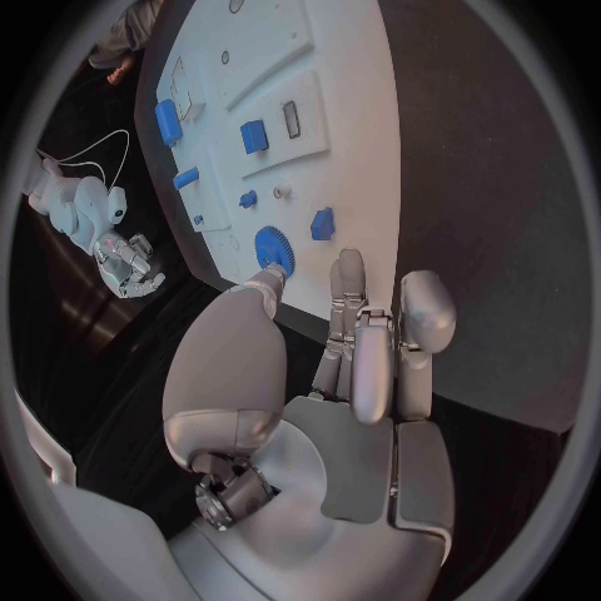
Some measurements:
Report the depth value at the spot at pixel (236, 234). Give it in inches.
10.6 inches.
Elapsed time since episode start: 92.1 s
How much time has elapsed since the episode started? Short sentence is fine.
92.1 s have elapsed since the episode started.
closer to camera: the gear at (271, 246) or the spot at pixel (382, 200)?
The spot at pixel (382, 200).
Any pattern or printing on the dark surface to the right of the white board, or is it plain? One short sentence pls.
It looks plain and dark, with no obvious pattern or printing.
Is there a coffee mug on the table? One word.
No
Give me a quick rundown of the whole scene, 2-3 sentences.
A silver-grey robot hand is reaching over a white board on a dark table, with its thumb at a blue gear. Several other blue parts are spread over the board, which also has raised white panels. Another robot hand and arm are off to the left, and part of a person shows at the top left.
